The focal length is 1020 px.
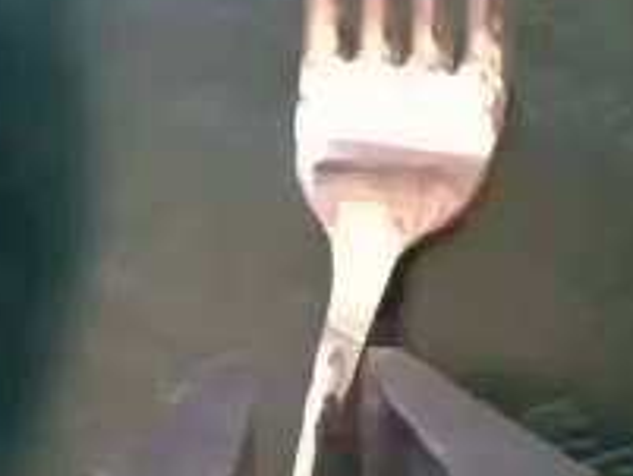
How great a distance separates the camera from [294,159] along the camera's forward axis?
139 mm

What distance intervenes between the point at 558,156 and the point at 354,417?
4.1 cm

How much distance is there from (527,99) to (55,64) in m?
0.070

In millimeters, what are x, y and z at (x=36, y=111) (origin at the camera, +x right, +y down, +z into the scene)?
(-43, -19, 152)

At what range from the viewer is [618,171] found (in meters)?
0.127

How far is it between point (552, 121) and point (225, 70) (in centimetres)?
4.5

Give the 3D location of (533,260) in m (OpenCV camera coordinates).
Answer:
(0.026, 0.003, 0.129)

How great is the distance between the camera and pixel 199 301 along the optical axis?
14.0 centimetres

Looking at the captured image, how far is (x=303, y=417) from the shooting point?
0.133m

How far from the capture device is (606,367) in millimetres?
124

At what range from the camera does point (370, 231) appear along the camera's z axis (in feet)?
0.426

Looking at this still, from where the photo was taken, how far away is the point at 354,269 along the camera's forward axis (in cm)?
12.9

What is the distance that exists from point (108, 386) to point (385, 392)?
0.190 ft

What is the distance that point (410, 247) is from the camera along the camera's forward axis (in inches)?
5.19

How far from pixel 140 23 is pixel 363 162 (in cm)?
4.3

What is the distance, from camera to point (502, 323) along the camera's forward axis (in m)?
0.129

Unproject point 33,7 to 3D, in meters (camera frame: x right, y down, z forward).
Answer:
(-0.044, -0.036, 0.155)

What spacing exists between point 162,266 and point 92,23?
0.129 ft
